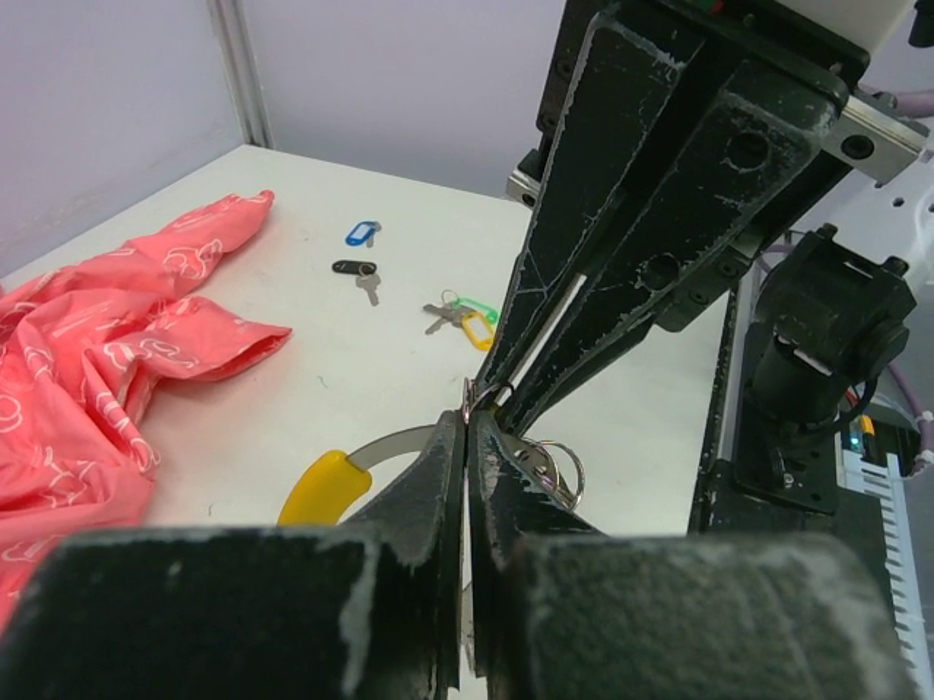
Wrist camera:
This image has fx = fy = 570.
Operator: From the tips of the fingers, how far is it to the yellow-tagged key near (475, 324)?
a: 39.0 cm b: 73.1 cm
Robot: a
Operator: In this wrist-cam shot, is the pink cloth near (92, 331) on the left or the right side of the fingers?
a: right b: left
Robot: b
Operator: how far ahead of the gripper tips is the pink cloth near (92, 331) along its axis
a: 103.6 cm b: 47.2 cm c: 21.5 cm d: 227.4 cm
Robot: c
